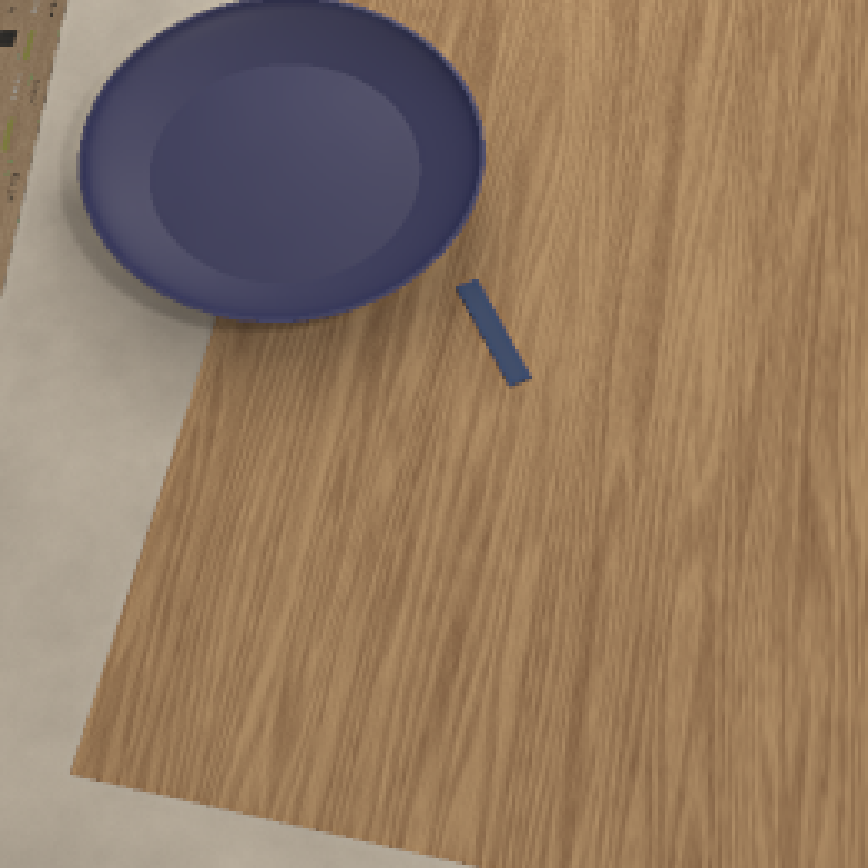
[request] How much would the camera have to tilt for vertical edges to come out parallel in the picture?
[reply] 65 deg
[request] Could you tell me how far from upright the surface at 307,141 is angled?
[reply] 90 deg
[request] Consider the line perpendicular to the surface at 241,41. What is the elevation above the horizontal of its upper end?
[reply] 63 deg
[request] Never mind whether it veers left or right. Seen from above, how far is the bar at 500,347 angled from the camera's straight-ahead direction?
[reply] 29 deg
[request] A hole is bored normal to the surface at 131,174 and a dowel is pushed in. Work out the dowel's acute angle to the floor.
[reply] 67 deg
